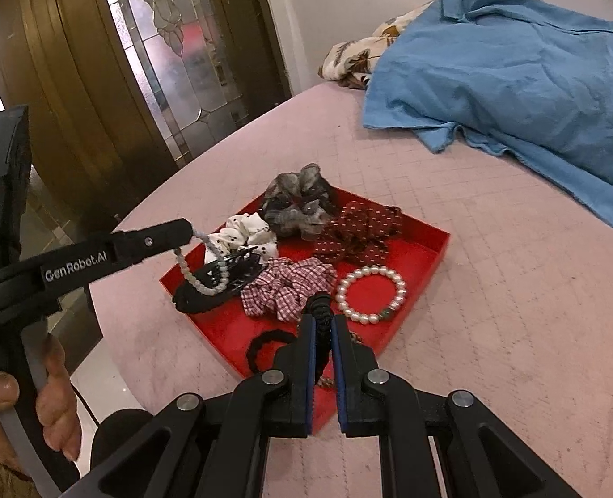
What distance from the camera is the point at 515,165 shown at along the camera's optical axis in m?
0.37

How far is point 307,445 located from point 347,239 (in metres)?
0.20

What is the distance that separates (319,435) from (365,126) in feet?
1.56

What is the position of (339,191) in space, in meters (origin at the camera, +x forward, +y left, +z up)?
(0.341, -0.041, 0.073)

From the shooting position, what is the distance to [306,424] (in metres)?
0.07

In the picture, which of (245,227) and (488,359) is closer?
(488,359)

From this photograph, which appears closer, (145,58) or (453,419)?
(453,419)

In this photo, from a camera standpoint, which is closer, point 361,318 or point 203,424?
point 203,424

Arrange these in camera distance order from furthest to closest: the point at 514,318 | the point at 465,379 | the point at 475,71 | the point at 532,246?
the point at 475,71
the point at 532,246
the point at 514,318
the point at 465,379

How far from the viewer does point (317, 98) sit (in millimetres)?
661

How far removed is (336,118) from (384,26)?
1.263 feet

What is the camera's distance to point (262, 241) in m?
0.30

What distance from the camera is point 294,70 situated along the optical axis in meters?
1.01

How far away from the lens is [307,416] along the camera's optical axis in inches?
2.65

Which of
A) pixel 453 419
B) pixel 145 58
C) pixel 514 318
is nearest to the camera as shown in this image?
pixel 453 419

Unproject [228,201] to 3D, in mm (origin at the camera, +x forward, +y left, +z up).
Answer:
(432, 128, 77)

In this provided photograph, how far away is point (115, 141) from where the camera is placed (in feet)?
2.20

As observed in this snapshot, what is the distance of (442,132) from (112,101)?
0.90m

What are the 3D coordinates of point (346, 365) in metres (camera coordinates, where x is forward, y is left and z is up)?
(0.087, -0.013, -0.039)

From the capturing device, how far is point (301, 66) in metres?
1.01

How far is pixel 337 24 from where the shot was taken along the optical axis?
30.41 inches

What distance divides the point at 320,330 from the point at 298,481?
0.16 meters

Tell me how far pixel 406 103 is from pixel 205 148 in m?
0.75
